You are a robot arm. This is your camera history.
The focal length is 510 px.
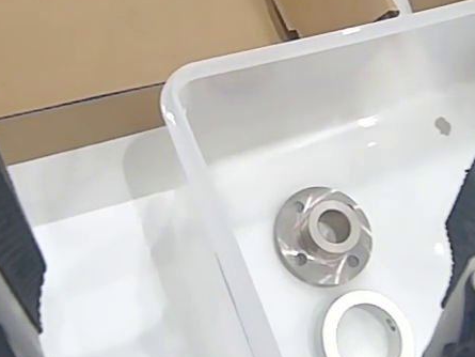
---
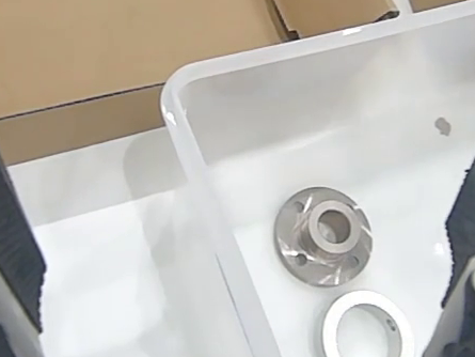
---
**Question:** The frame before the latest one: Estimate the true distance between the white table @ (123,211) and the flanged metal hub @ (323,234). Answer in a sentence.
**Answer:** I get 11.7 centimetres.

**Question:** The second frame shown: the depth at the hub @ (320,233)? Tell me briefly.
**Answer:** About 29.3 centimetres.

